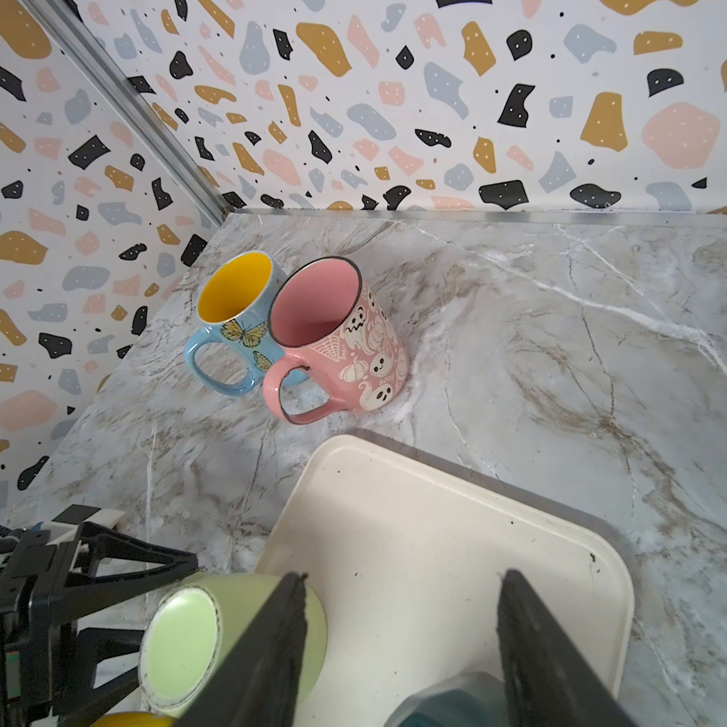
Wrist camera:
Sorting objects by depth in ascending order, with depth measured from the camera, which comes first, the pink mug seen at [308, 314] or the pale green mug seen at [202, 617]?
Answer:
The pale green mug
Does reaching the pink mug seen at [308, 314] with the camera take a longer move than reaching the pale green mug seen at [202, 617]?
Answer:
Yes
